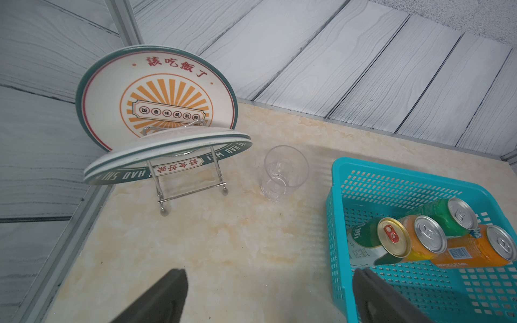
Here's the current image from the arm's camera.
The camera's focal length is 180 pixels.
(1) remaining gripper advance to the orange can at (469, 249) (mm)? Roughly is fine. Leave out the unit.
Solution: 154
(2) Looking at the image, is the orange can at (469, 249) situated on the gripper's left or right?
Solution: right
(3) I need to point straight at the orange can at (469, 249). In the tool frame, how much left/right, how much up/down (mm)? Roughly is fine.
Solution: right by 350 and down by 163
